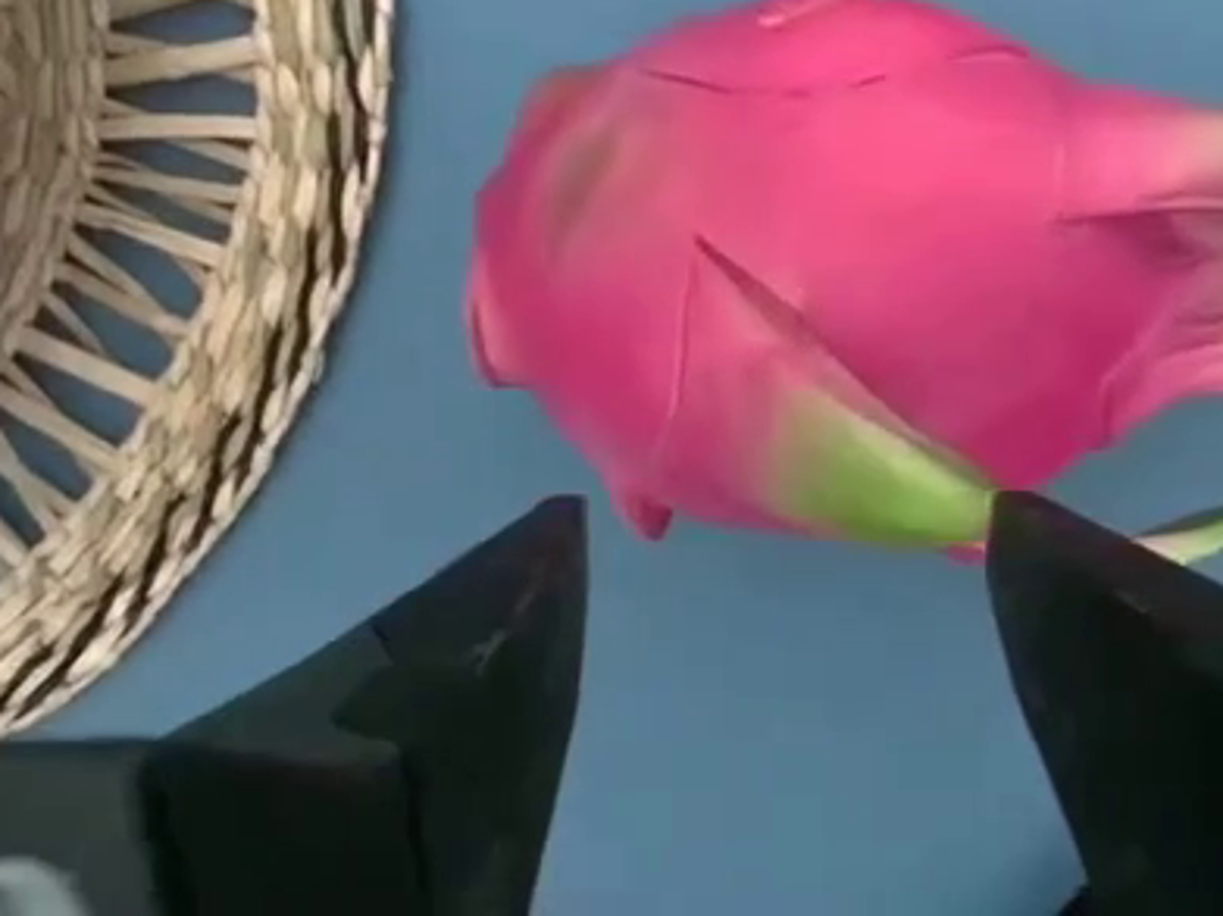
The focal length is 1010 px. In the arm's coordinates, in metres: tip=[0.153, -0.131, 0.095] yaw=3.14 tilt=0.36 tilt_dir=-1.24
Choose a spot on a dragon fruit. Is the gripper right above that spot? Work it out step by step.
Dragon fruit: at (877, 257)
Going straight down, the gripper lands at: (790, 511)
Offset right in the picture ~ 0.010 m
Offset up in the picture ~ 0.031 m
Picture right, in the arm's axes = (cos(yaw), sin(yaw)) = (cos(3.14), sin(3.14)) = (-1.000, 0.002)
Picture up, in the arm's axes = (-sin(yaw), cos(yaw)) = (-0.002, -1.000)
Move = offset right * picture right + offset up * picture up = 0.010 * (-1.000, 0.002) + 0.031 * (-0.002, -1.000) = (-0.010, -0.031) m
Goal = tip + move = (0.153, -0.131) + (-0.010, -0.031) = (0.143, -0.162) m
Length of the move = sqrt((-0.010)**2 + (-0.031)**2) = 0.033 m
Lined up (within 0.02 m)? 0.033 >= 0.02, so no
